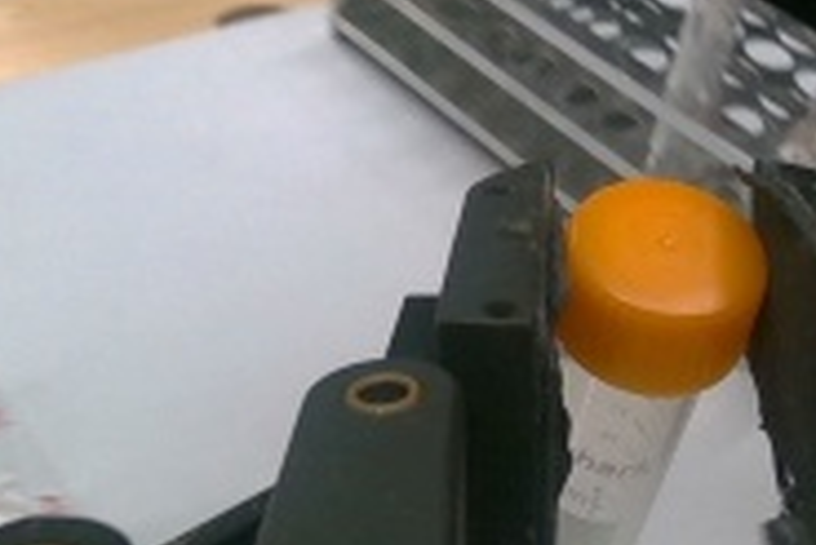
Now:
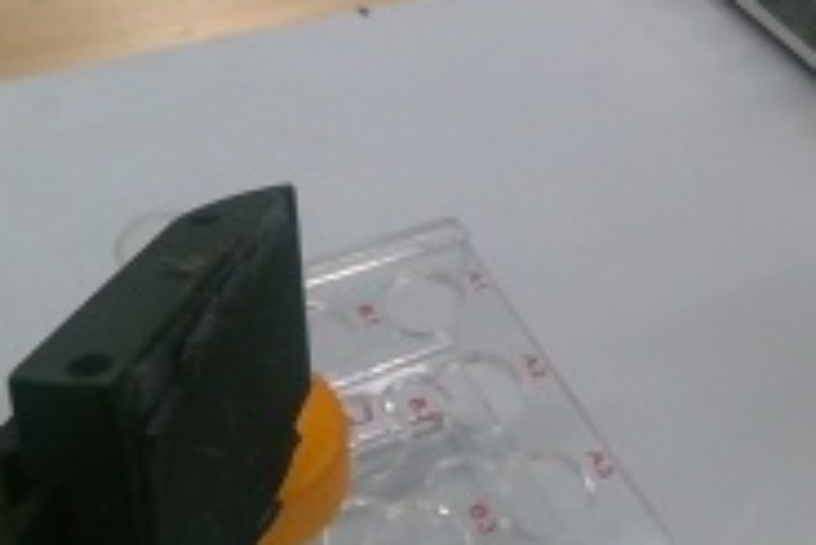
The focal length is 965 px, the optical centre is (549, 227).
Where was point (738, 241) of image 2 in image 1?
[369, 303]
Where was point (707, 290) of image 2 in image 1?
[335, 360]
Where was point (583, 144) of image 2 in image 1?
[204, 221]
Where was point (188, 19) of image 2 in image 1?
out of view
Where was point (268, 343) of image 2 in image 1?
on the gripper
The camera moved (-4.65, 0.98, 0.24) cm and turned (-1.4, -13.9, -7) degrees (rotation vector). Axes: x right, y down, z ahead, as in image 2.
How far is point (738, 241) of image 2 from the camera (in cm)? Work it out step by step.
In image 1: (369, 303)
Lens distortion: small
Without the rotation = (369, 303) rotated by (1.4, 13.9, 7) degrees = (598, 270)
Disparity in x = 598 - 738 = -140 px
Pixels from centre = 598 - 549 = 49 px
Depth = (focal length * move right - pixels from centre * move ahead) / disparity = (965 * (-4.65) - 49 * 0.24) / (-140) = (-4487.25 - 11.76) / (-140) = -4499.01 / (-140) = 32.1 cm
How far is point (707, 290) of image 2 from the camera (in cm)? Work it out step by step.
In image 1: (335, 360)
Lens distortion: small
Without the rotation = (335, 360) rotated by (1.4, 13.9, 7) degrees = (560, 321)
Disparity in x = 560 - 707 = -147 px
Pixels from centre = 560 - 549 = 11 px
Depth = (focal length * move right - pixels from centre * move ahead) / disparity = (965 * (-4.65) - 11 * 0.24) / (-147) = (-4487.25 - 2.64) / (-147) = -4489.89 / (-147) = 30.5 cm
